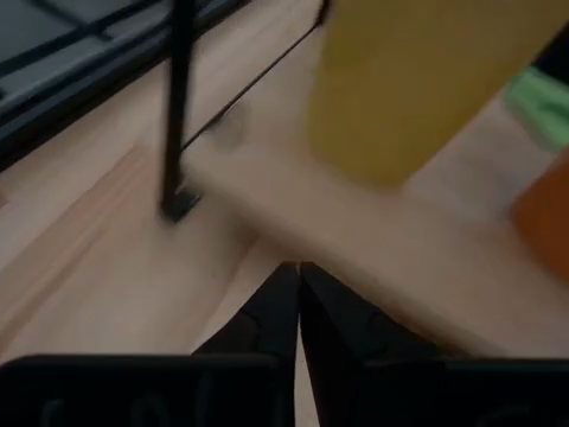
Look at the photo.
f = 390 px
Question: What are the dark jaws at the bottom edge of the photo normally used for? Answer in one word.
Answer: Gripping

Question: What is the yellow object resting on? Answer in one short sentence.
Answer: The yellow object is resting on a light wooden board.

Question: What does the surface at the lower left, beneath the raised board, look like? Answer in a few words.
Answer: Pale wood-like surface

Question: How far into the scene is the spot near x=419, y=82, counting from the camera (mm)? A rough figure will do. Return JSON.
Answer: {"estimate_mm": 153}

